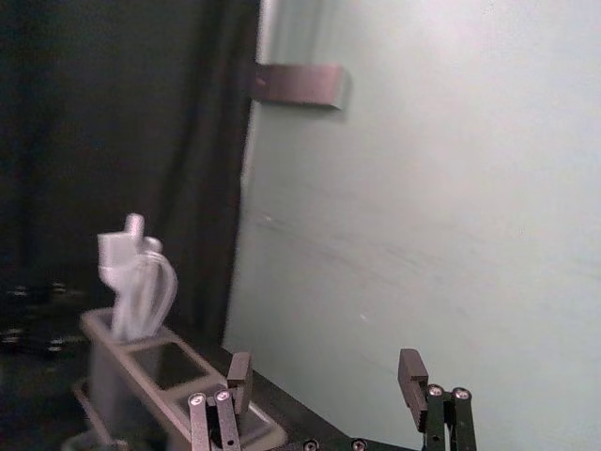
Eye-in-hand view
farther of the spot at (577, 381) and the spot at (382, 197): spot at (382, 197)
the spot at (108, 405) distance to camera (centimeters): 34.1
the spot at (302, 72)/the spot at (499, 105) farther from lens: spot at (302, 72)
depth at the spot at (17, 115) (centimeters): 70.0
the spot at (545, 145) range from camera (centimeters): 59.1
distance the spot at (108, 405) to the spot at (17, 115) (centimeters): 63.5
